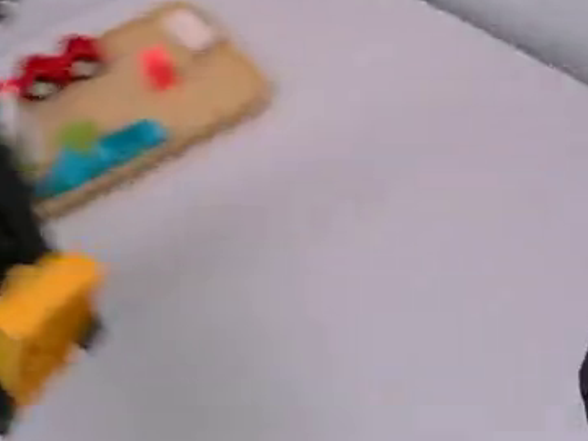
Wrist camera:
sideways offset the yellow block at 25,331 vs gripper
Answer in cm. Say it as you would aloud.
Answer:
left by seven centimetres
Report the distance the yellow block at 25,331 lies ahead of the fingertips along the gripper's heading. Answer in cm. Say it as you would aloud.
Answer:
six centimetres
